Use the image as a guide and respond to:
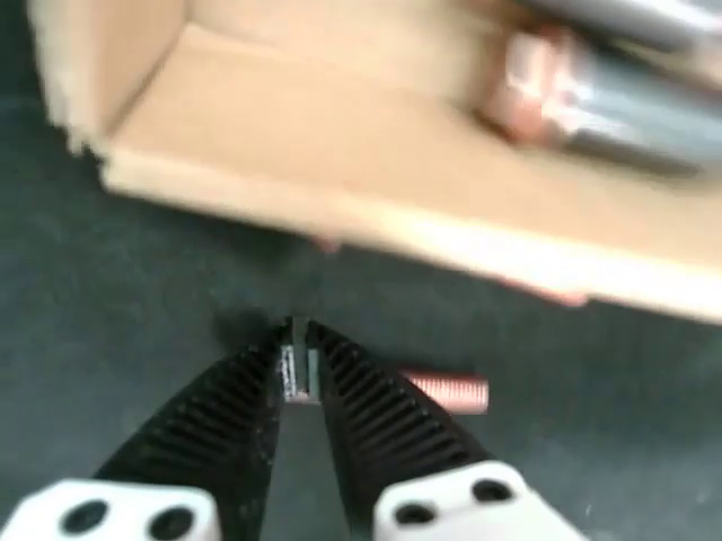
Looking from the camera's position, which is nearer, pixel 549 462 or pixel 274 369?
pixel 274 369

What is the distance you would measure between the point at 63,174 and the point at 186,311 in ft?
0.169

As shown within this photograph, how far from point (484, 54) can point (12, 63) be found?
4.05 inches

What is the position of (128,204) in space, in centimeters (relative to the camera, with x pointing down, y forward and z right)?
(-1.7, 13.5, -6.2)

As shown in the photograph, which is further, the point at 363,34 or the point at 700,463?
the point at 700,463

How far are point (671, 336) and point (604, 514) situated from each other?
101mm

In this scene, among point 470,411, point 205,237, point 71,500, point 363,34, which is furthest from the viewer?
point 470,411

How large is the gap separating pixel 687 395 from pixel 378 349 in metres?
0.095

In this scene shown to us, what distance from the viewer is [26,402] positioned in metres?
0.200

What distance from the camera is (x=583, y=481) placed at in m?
0.192

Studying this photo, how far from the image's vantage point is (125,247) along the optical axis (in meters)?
0.145

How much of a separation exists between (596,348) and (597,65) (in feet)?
0.291

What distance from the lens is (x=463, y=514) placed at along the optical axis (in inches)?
2.89

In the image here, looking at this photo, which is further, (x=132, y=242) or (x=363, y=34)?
(x=132, y=242)

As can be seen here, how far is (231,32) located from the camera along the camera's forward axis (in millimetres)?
103

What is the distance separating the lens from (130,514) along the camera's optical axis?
7.1 cm

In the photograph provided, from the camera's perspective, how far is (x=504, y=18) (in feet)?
0.314

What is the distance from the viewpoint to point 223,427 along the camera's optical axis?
93 mm

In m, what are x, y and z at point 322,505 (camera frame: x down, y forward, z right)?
(0.104, 0.226, -0.018)

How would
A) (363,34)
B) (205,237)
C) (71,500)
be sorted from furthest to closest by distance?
(205,237) > (363,34) > (71,500)

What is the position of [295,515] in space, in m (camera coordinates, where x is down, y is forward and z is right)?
(0.112, 0.233, -0.031)

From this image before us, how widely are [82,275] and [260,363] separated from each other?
0.249 ft

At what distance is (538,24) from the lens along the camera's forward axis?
93 millimetres
